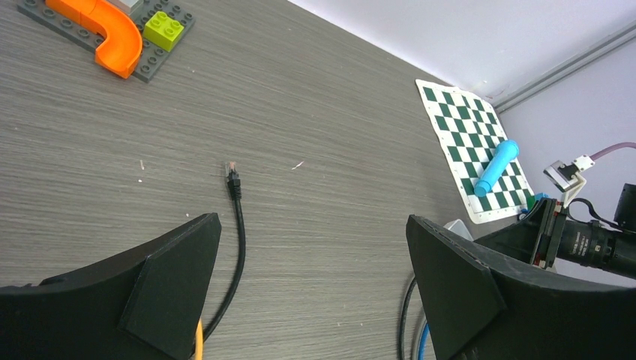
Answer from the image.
> Is it pixel x=511, y=40 or pixel x=388, y=289 that's closer to the camera?
pixel x=388, y=289
> Distance of pixel x=292, y=17 relative to pixel x=301, y=183, in m? No need to be exact.
0.32 m
> In this picture, how far from the camera is pixel x=460, y=272, in m? No need to be exact.
0.09 m
